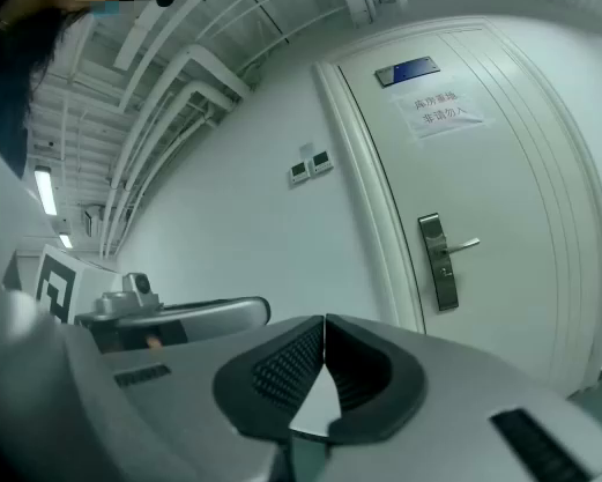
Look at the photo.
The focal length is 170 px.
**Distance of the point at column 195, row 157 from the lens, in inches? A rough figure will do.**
49 inches from the camera.

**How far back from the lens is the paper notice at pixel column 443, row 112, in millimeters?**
About 429 millimeters from the camera.

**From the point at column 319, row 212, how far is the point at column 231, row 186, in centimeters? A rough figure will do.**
roughly 60 centimeters

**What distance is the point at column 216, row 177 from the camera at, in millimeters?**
Roughly 1069 millimeters from the viewpoint.

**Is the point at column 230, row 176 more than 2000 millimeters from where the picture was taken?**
no

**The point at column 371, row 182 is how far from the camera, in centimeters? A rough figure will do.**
Roughly 58 centimeters.

